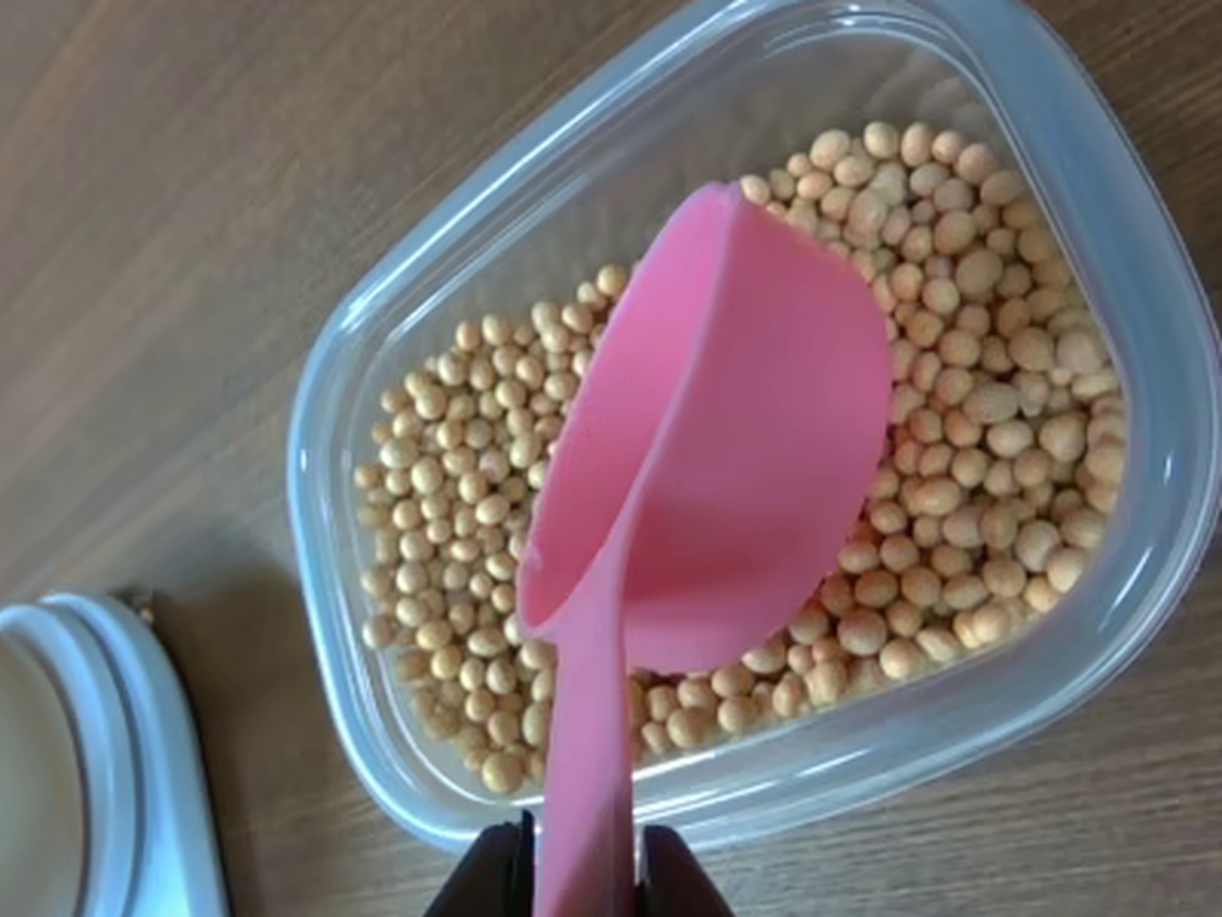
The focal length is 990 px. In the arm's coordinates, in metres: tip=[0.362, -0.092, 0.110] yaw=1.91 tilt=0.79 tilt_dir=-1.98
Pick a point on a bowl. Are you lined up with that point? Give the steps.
Bowl: at (820, 47)
Going straight down, the gripper lands at: (815, 783)
Gap right in the picture ≈ 0.000 m
Gap up in the picture ≈ 0.109 m
Picture right, in the arm's axes = (cos(yaw), sin(yaw)) = (cos(1.91), sin(1.91)) = (-0.333, 0.943)
Picture up, in the arm's axes = (-sin(yaw), cos(yaw)) = (-0.943, -0.333)
Move = gap right · picture right + gap up · picture up = 0.000 · (-0.333, 0.943) + 0.109 · (-0.943, -0.333) = (-0.103, -0.036) m
New position = tip + move = (0.362, -0.092) + (-0.103, -0.036) = (0.259, -0.128) m
Length of the move = √((-0.103)² + (-0.036)²) = 0.109 m
Lined up (within 0.02 m)? 0.109 ≥ 0.02, so no
